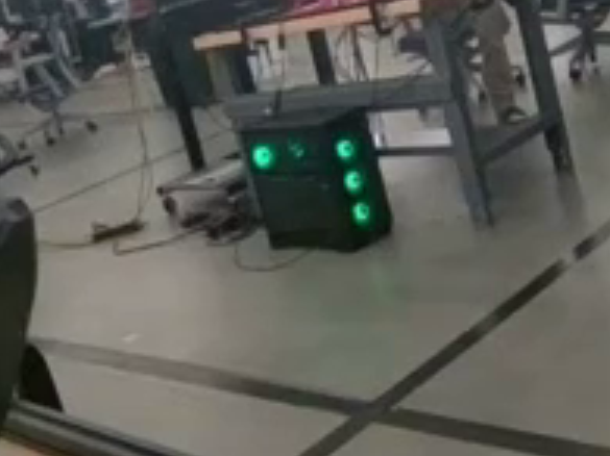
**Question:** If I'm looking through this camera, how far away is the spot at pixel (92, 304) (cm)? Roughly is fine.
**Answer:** 377 cm

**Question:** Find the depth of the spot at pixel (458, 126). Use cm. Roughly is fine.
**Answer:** 351 cm

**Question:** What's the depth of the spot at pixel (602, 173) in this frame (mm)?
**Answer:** 3654 mm

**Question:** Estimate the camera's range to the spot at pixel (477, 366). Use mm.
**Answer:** 2539 mm

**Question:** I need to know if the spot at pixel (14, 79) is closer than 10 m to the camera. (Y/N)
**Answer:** Y

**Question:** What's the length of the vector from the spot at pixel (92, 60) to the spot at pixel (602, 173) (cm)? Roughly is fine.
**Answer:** 265 cm

